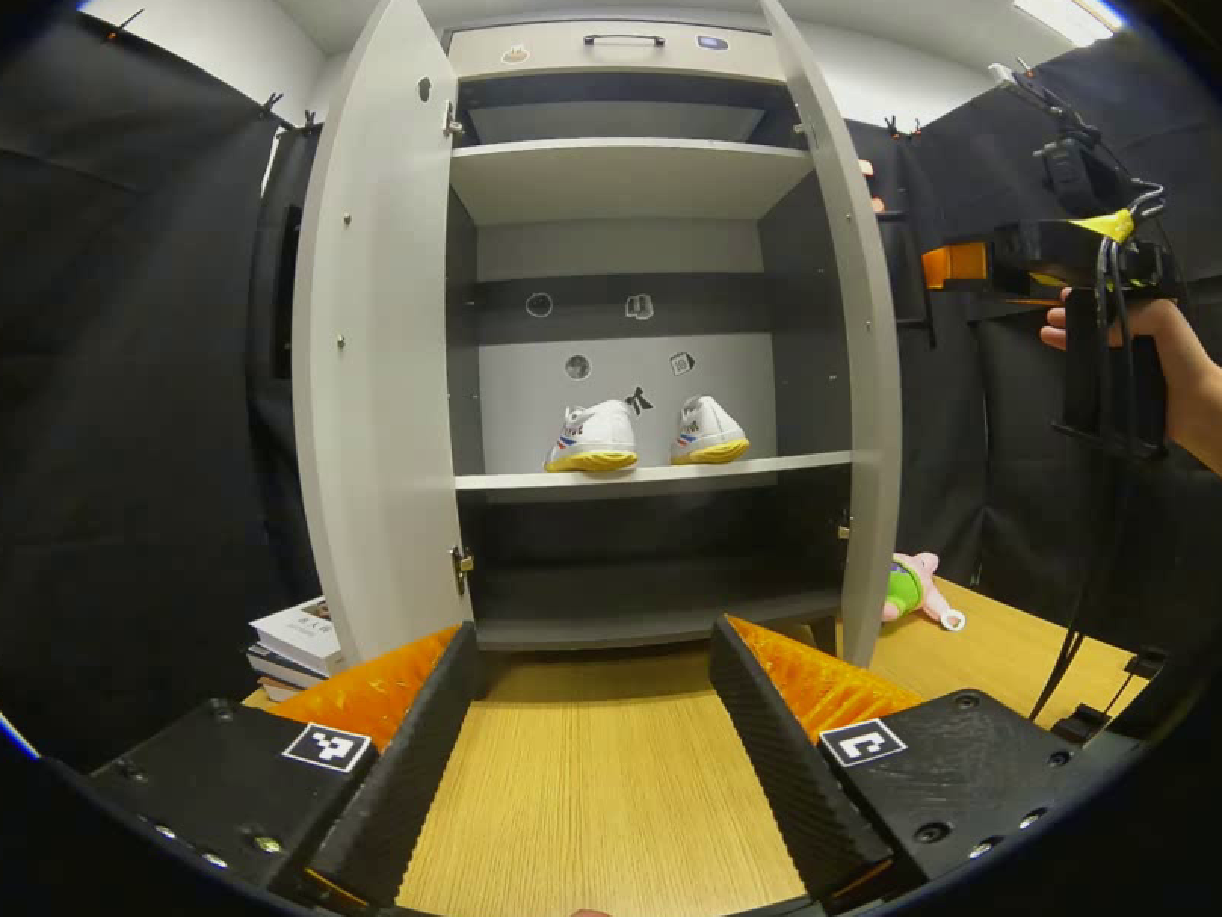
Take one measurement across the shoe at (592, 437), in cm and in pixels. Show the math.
Physical size ≈ 8.8 cm
Edge pixels: (555, 444), (633, 431)
Size in pixels = √((633 - 555)² + (444 - 431)²) = 79 px
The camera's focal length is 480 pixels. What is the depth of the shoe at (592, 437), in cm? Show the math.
Distance from the camera = focal length · physical size / size in pixels = 480 · 8.8 / 79 = 53.5 cm
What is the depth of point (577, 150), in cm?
49.4
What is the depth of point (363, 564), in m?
0.279
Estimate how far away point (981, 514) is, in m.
0.920
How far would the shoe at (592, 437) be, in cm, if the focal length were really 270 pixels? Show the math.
Distance from the camera = focal length · physical size / size in pixels = 270 · 8.8 / 79 = 30.1 cm
